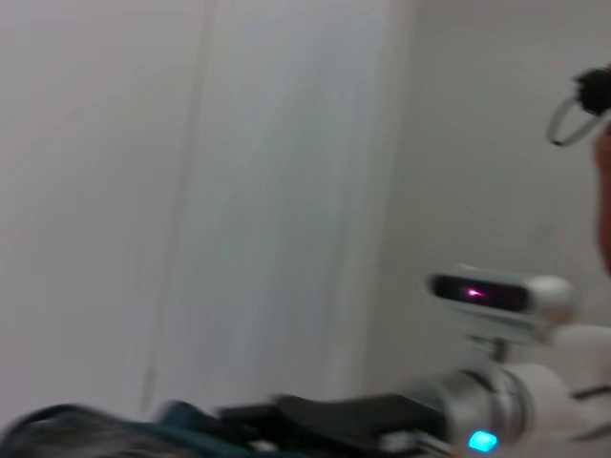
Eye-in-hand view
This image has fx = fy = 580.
camera to the spot at column 306, row 321 distance pls 108 cm
Can you measure the spot at column 356, row 188 to the spot at column 306, row 321? 36 cm
How far is the spot at column 281, row 202 from where the picture was taken? 88 cm
How far does the spot at column 356, row 188 lie from the point of view of this shot? 130 cm
The spot at column 395, row 337 closer than the spot at column 369, row 53? Write 1 for yes and 0 for no. 0
Say the depth of the spot at column 564, row 134. 143 cm
What depth would a depth sensor at the camera report for the spot at column 142, row 367? 59 cm
